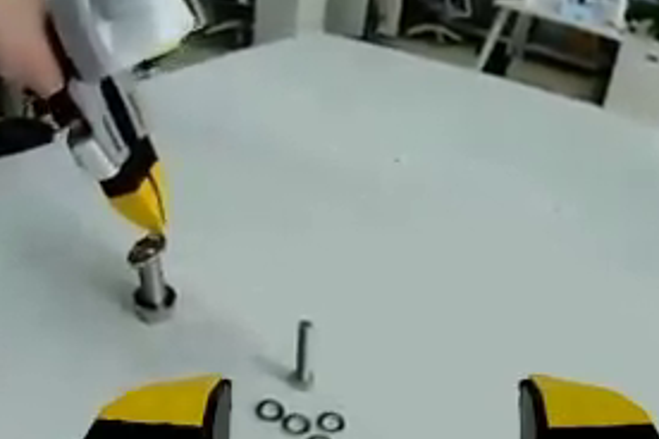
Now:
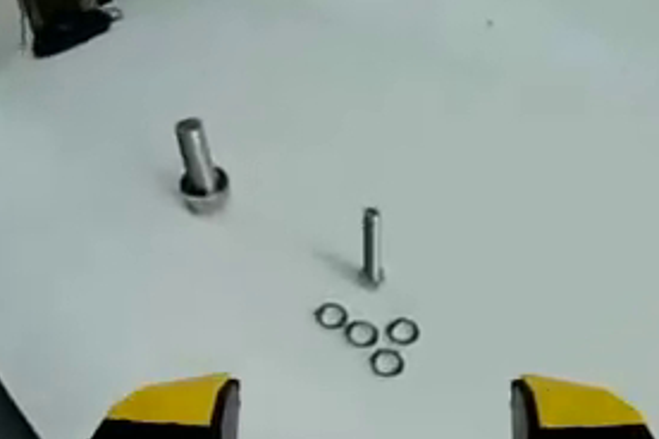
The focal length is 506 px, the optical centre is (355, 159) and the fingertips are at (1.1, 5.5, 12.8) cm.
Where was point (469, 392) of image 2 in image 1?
out of view
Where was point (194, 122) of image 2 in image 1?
[151, 243]
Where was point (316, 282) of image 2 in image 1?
[255, 382]
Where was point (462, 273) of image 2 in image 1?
[381, 375]
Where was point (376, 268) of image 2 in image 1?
[307, 370]
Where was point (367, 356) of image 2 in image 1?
out of view
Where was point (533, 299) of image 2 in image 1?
[444, 396]
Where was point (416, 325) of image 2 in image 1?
[342, 417]
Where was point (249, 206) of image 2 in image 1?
[193, 317]
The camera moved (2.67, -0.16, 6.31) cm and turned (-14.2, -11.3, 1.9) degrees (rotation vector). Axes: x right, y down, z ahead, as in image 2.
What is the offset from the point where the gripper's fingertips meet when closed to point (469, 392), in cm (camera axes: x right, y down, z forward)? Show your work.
Same point in image 1: out of view, so can't triangulate
Estimated depth ≈ 24.4 cm
Right of the camera ≈ 6.1 cm
Down from the camera ≈ 12.4 cm
From the fingertips = (right, down, depth) − fingertips = (6.1, 12.4, 24.4) − (1.1, 5.5, 12.8) = (5.0, 6.9, 11.6) cm
Between the fingers? no
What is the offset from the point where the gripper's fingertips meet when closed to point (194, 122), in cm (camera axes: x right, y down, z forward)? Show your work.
Same point in image 1: (151, 243)
Lens distortion: too large to triangulate
Estimated depth ≈ 31.5 cm
Right of the camera ≈ -10.4 cm
Down from the camera ≈ -2.4 cm
From the fingertips = (right, down, depth) − fingertips = (-10.4, -2.4, 31.5) − (1.1, 5.5, 12.8) = (-11.5, -7.9, 18.7) cm
Between the fingers? no
